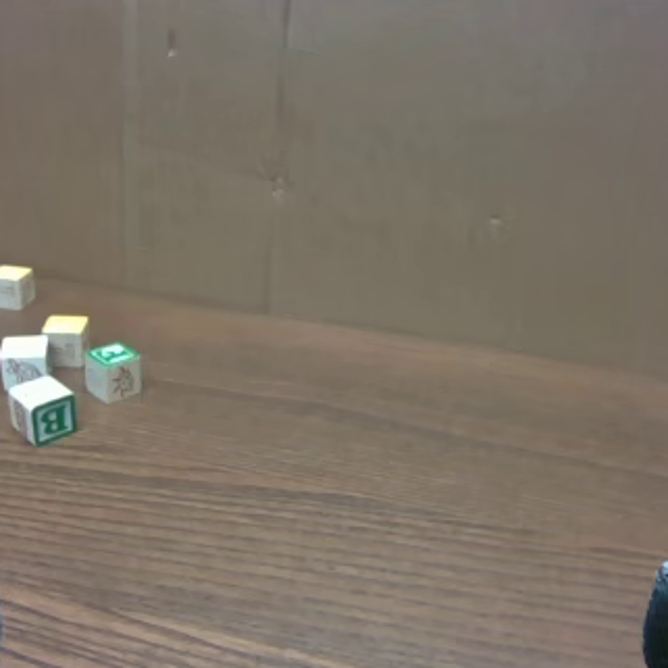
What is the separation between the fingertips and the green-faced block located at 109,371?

The gap is 402 mm.

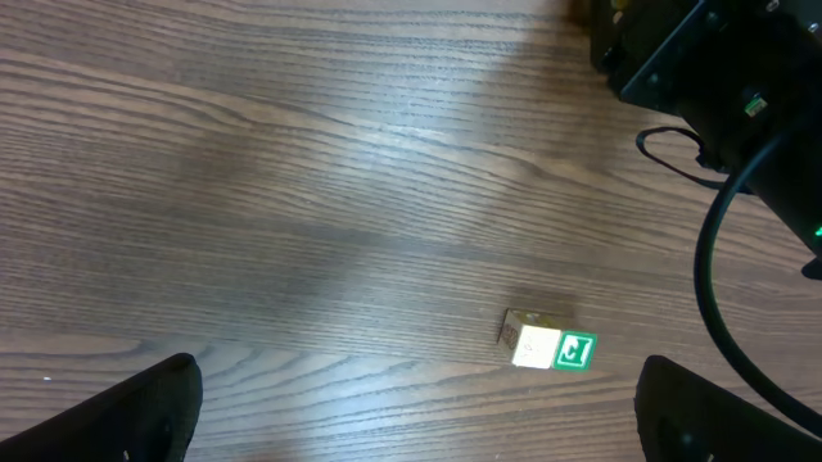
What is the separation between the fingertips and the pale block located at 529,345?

The gap is 215 mm.

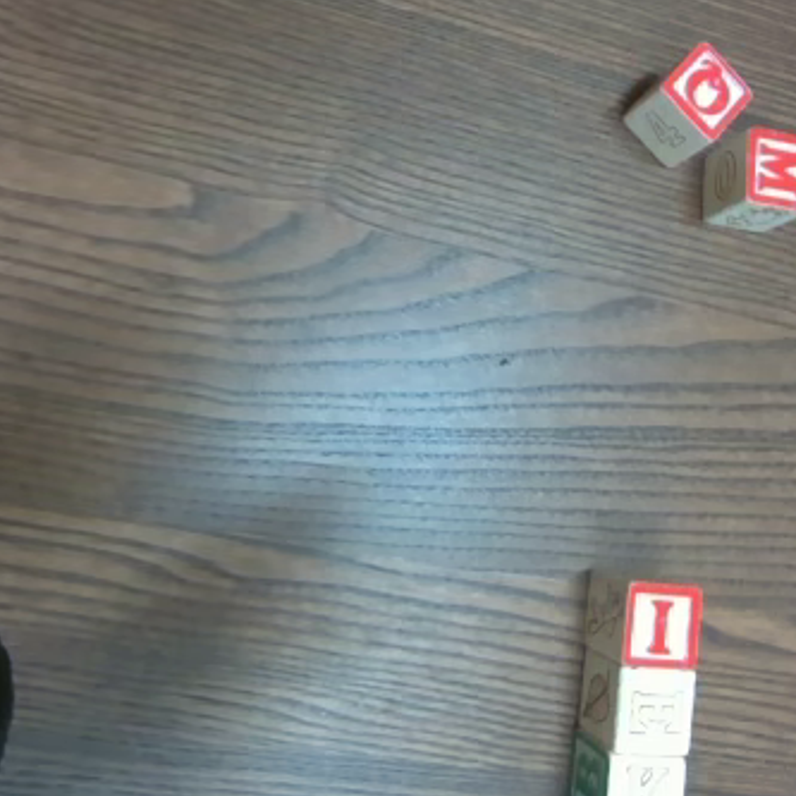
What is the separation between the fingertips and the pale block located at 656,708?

The gap is 216 mm.

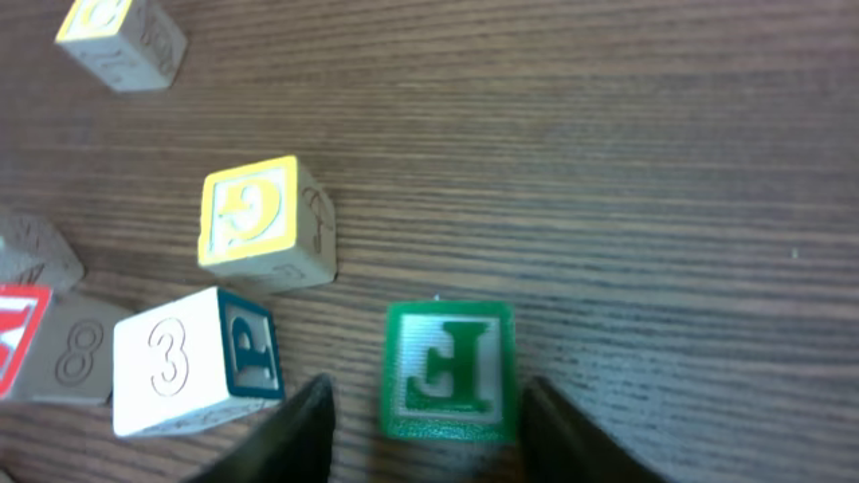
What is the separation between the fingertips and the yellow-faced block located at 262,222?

The gap is 65 mm.

